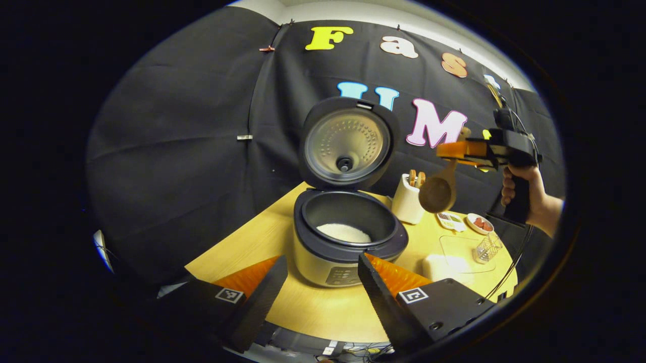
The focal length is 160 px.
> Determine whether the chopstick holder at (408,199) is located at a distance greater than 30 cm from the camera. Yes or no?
yes
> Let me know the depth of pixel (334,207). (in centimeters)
41.9 cm
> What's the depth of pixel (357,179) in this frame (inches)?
16.5 in
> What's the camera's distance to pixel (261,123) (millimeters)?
840 mm
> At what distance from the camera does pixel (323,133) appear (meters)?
0.338 m
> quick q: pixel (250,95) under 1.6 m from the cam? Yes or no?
yes
